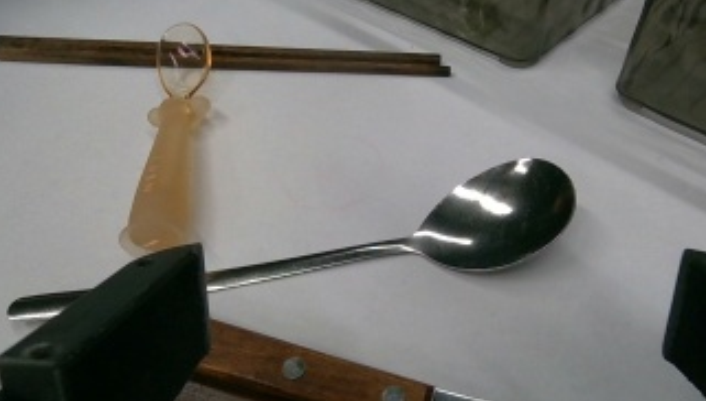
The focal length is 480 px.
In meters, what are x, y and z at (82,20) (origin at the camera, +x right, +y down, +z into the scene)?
(-0.161, -0.107, 0.302)

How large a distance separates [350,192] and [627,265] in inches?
3.75

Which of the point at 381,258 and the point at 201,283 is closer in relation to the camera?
the point at 201,283

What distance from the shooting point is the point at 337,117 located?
0.206 meters

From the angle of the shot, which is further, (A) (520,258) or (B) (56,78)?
(B) (56,78)

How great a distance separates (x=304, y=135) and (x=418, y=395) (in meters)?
0.120

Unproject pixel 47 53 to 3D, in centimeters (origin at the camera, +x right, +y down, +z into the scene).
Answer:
(-16.3, -7.8, 27.0)

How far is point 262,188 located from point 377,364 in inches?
3.30

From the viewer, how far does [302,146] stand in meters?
0.198

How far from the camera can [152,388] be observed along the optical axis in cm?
7.2

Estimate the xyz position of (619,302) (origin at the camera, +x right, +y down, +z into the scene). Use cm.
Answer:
(7.8, 3.0, 13.3)

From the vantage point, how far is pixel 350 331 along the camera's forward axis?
0.141 metres

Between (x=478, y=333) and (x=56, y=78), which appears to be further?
(x=56, y=78)

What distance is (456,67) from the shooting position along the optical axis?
0.218 metres

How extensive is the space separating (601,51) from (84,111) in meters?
0.242

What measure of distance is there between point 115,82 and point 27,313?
0.134 meters

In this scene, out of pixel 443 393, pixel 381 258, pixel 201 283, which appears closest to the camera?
pixel 201 283

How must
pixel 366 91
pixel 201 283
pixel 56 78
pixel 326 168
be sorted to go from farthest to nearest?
1. pixel 56 78
2. pixel 366 91
3. pixel 326 168
4. pixel 201 283

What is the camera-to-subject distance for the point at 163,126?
8.06 inches

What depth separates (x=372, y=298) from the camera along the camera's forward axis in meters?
0.147

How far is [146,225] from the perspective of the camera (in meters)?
0.160

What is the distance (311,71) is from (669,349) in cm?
19.0

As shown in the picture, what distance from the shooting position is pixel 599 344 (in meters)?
0.126
